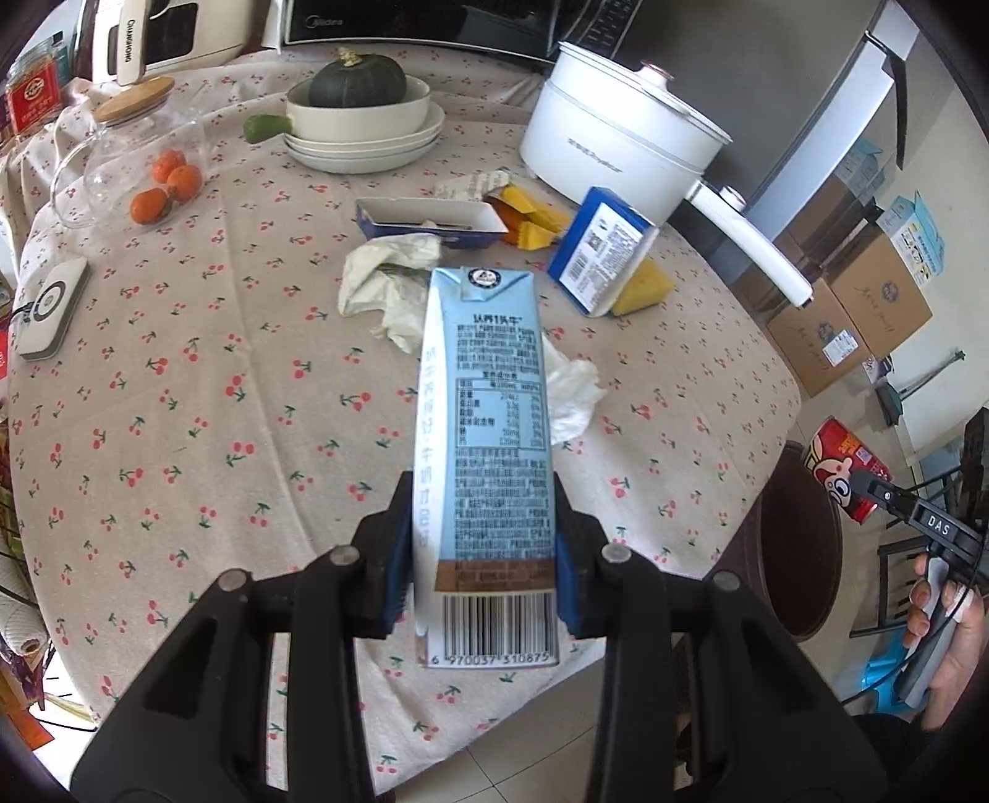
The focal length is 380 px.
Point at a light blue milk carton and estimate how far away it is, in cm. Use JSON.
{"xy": [486, 425], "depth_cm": 10.5}
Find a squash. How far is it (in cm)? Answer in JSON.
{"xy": [359, 101], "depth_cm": 26.9}
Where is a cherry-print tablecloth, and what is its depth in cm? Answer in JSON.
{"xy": [186, 401], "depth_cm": 18.1}
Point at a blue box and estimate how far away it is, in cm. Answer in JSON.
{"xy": [603, 249], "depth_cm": 25.8}
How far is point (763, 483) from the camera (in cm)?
26.7
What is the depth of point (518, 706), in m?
0.149
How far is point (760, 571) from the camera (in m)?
0.259
